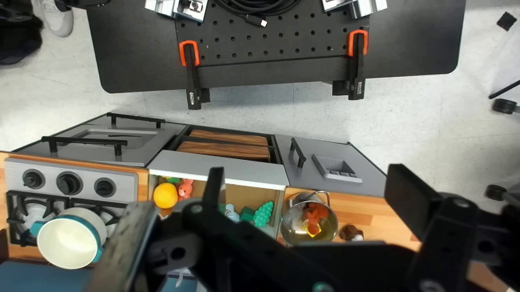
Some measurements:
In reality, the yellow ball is 2.3 inches wide.
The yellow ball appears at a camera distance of 28.5 inches.
